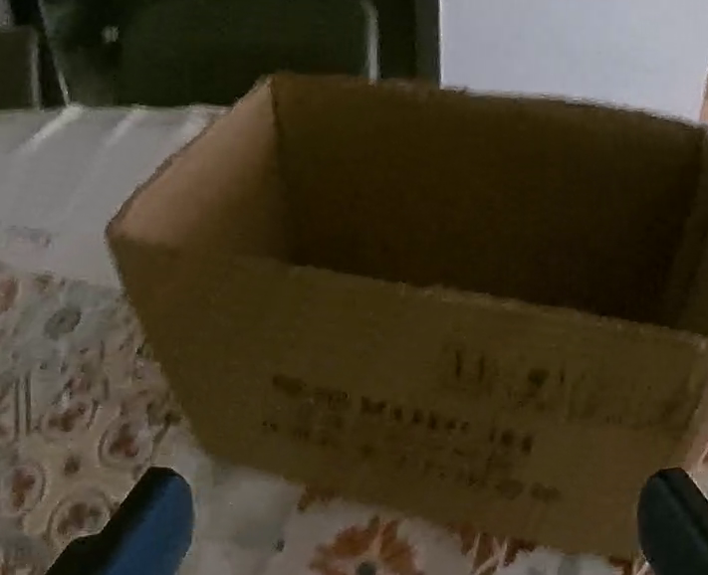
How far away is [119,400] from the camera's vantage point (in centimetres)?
35.5

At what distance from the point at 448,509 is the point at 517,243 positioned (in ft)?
0.48

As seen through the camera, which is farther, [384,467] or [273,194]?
[273,194]

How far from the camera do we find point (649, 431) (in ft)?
0.57

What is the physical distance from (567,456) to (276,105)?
0.23m

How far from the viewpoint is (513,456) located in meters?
0.21

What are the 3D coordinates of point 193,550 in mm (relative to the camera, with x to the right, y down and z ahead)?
(-81, 128, 276)

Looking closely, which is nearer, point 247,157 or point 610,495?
point 610,495

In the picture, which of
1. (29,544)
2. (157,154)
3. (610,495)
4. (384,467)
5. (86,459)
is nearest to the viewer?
(610,495)

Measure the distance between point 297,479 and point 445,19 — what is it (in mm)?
1183

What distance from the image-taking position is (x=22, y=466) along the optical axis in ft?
1.05

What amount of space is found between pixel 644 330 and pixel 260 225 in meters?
0.23

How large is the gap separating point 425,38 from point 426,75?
0.300 ft

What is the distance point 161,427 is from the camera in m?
0.34

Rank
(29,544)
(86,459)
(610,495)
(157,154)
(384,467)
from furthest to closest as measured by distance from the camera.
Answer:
(157,154) → (86,459) → (29,544) → (384,467) → (610,495)

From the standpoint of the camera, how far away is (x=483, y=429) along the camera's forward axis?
0.675 feet

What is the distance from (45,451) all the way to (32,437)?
1.7 cm

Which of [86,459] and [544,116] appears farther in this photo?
[86,459]

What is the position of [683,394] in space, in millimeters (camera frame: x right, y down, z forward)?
(96, 32, 160)

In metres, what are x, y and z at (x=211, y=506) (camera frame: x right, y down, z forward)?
(-0.074, 0.111, 0.295)

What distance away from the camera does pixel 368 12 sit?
61.4 cm

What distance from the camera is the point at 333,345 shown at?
0.20 meters

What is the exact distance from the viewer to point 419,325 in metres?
0.18
